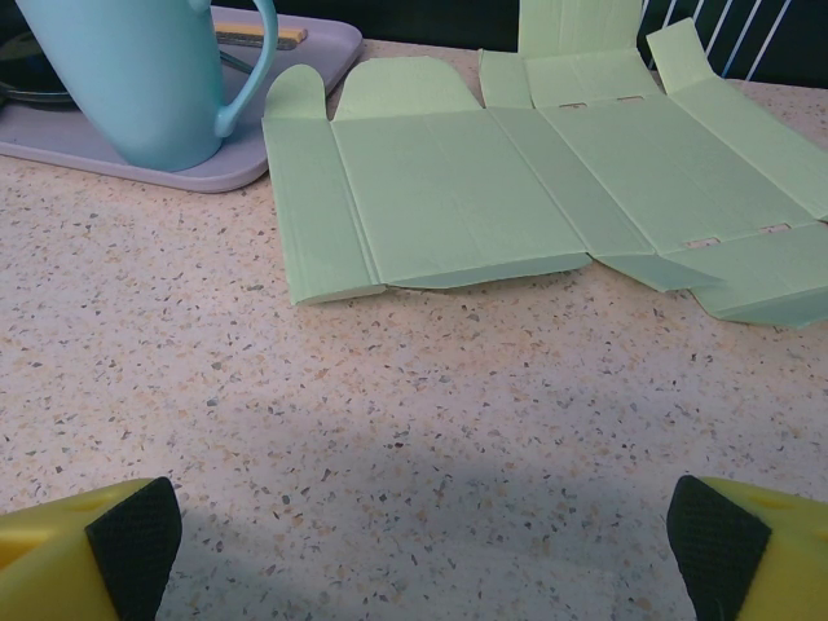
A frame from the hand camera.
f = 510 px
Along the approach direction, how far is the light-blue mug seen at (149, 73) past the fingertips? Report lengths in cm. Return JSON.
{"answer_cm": 19.6}

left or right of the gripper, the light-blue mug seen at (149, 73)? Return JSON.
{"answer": "left"}

